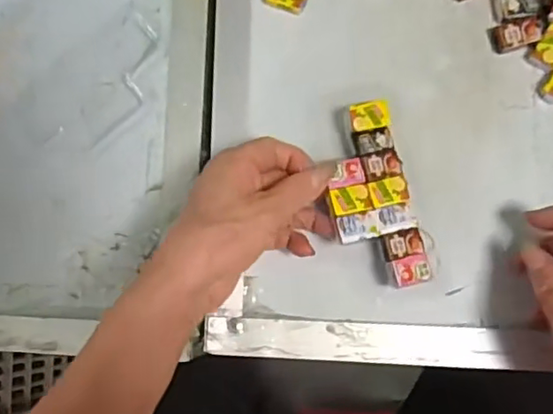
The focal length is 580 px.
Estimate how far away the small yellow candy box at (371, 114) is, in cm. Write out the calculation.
Endpoints: (348, 120), (390, 111)
True size ≈ 2.7 cm
Apparent size = sqrt((390 - 348)^2 + (120 - 111)^2) = 43 px
Depth = focal length * true size / apparent size = 580 * 2.7 / 43 = 36.4 cm
